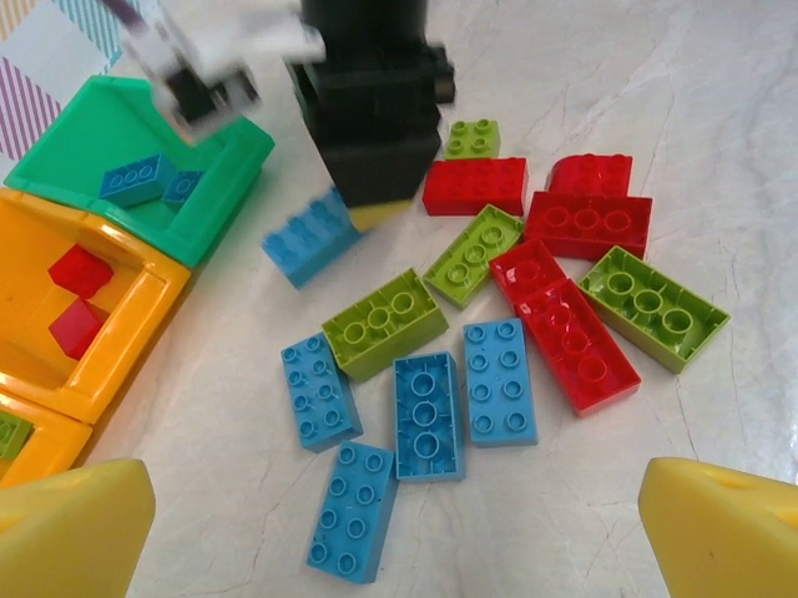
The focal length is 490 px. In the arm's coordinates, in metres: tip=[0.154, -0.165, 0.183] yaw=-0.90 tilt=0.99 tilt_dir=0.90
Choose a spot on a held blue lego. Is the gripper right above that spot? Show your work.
Held blue lego: at (309, 237)
Going straight down, the gripper lands at: (508, 532)
Gap right in the picture ≈ -0.085 m
Gap up in the picture ≈ 0.149 m
Picture right, in the arm's axes = (cos(yaw), sin(yaw)) = (cos(-0.90), sin(-0.90)) = (0.622, -0.783)
Picture up, in the arm's axes = (-sin(yaw), cos(yaw)) = (0.783, 0.622)
Move = gap right * picture right + gap up * picture up = -0.085 * (0.622, -0.783) + 0.149 * (0.783, 0.622) = (0.064, 0.159) m
New position = tip + move = (0.154, -0.165) + (0.064, 0.159) = (0.218, -0.006) m
Distance to move = sqrt(0.064^2 + 0.159^2) = 0.171 m
Lined up (within 0.02 m)? 0.171 >= 0.02, so no
